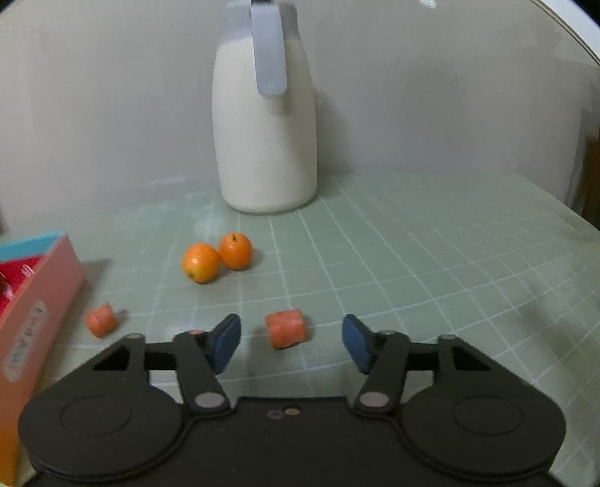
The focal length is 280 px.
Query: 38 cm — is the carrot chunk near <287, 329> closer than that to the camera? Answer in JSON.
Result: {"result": true}
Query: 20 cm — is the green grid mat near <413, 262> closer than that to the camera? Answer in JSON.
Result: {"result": false}
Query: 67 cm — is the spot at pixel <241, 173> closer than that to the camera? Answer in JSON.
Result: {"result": true}
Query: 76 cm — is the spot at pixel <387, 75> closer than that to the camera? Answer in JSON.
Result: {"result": true}
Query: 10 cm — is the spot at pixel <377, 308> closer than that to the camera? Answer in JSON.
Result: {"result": false}
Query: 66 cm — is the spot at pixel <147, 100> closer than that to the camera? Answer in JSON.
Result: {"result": true}
